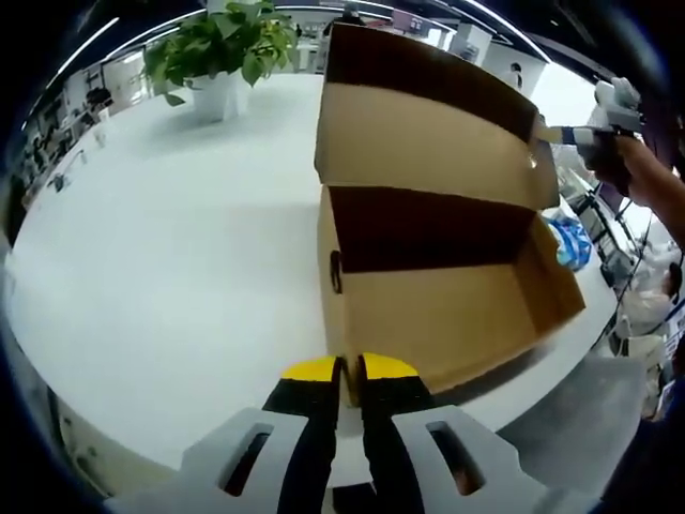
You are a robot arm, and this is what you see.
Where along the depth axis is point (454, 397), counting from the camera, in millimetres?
172 mm
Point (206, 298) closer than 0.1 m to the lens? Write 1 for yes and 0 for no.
0
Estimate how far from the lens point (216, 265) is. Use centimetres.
20.9 cm
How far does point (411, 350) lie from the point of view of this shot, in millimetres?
191 mm
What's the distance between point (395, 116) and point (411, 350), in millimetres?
219 mm
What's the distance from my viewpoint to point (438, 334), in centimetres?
20.4 cm
